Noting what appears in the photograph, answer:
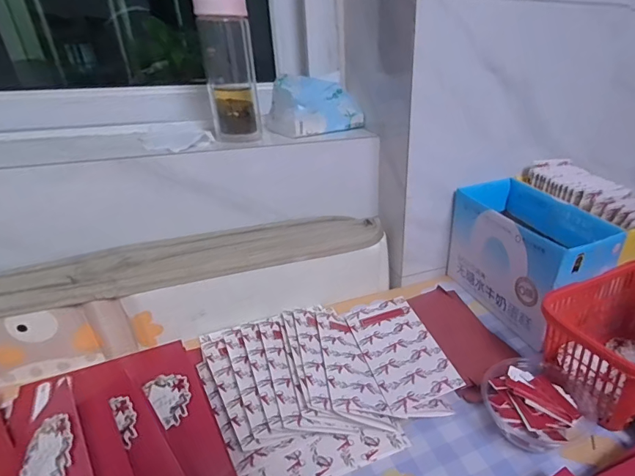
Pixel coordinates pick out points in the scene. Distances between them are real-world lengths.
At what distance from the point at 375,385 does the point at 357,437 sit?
57mm

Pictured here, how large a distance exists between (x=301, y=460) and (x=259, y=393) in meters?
0.079

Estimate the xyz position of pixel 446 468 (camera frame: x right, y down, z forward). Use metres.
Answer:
(0.129, 0.231, 0.384)

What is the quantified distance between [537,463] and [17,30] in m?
1.058

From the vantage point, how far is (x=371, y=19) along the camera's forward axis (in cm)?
61.5

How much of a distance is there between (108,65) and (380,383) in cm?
82.0

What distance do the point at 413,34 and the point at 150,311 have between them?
0.474 m

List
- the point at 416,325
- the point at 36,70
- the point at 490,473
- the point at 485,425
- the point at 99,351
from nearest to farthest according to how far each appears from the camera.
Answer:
the point at 490,473 < the point at 485,425 < the point at 416,325 < the point at 99,351 < the point at 36,70

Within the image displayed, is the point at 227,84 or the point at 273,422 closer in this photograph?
the point at 273,422

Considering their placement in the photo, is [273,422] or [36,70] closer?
[273,422]

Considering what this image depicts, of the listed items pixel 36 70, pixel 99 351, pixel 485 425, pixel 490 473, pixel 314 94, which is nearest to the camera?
pixel 490 473

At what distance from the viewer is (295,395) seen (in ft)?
1.401

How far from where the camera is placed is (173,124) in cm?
70.5

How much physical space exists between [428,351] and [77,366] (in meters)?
0.435

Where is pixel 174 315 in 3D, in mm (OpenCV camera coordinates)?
(-178, 102, 567)

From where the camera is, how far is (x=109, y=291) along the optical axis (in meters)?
0.535

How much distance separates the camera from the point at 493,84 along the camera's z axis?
577 mm

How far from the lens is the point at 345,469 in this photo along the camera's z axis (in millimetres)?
394

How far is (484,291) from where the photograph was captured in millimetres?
601

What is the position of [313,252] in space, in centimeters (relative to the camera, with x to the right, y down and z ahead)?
(-0.1, 2.2, 59.4)

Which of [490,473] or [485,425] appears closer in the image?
[490,473]

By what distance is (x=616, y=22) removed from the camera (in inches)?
24.76

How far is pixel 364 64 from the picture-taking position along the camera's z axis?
0.667 meters
